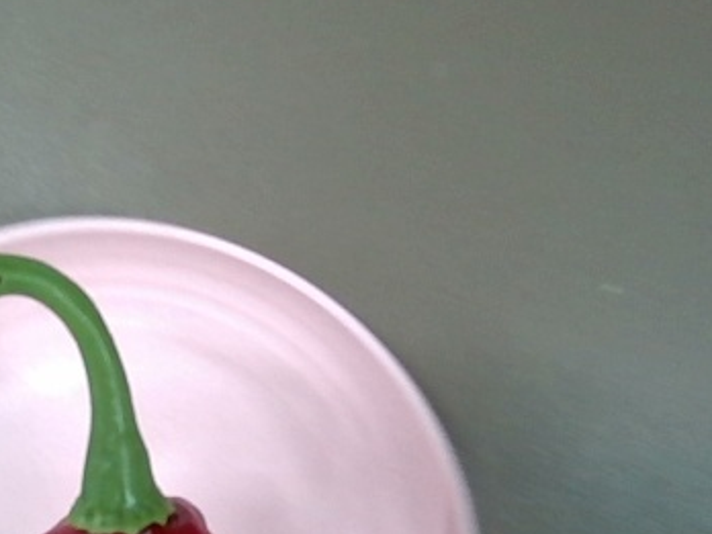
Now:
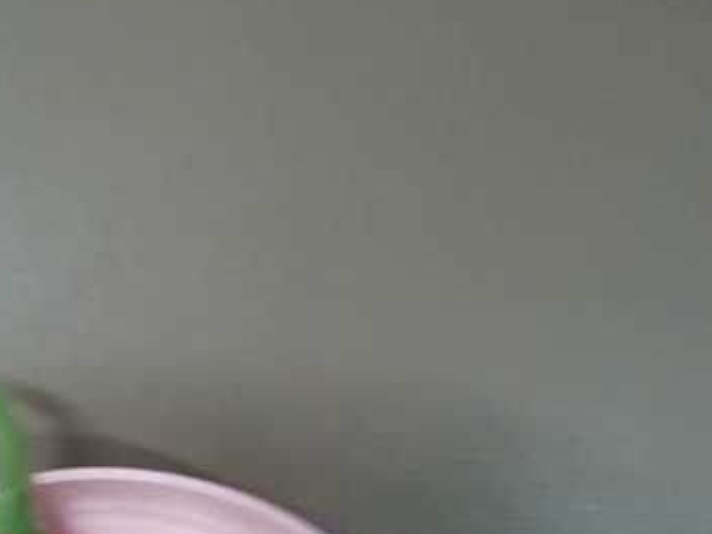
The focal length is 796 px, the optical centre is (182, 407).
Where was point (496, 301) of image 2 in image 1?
[527, 63]
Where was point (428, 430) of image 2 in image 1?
[450, 204]
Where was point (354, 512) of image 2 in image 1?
[369, 292]
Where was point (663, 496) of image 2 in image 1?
[711, 279]
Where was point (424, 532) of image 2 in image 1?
[443, 314]
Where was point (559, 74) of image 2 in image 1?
out of view
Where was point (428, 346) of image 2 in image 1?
[451, 113]
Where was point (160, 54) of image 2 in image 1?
out of view
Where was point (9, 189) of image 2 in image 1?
out of view
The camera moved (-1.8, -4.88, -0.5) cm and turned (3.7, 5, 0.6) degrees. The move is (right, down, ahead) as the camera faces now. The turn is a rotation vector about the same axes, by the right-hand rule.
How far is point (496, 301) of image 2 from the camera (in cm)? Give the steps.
Match in image 1: (527, 63)
Lens distortion: small
With the camera's turn undone = (527, 63) rotated by (-3.7, -5, -0.6) degrees = (437, 129)
Shift in y = 129 − 301 = -172 px
Pixels from centre = 129 − 407 = -278 px
Depth = (focal length × move down − pixels from centre × move ahead) / shift = (796 × (-4.88) − (-278) × (-0.5)) / (-172) = (-3884.48 − 139) / (-172) = -4023.48 / (-172) = 23.4 cm
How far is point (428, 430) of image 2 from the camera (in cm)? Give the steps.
Match in image 1: (450, 204)
Lens distortion: small
With the camera's turn undone = (450, 204) rotated by (-3.7, -5, -0.6) degrees = (370, 260)
Shift in y = 260 − 430 = -170 px
Pixels from centre = 260 − 407 = -147 px
Depth = (focal length × move down − pixels from centre × move ahead) / shift = (796 × (-4.88) − (-147) × (-0.5)) / (-170) = (-3884.48 − 73.5) / (-170) = -3957.98 / (-170) = 23.3 cm
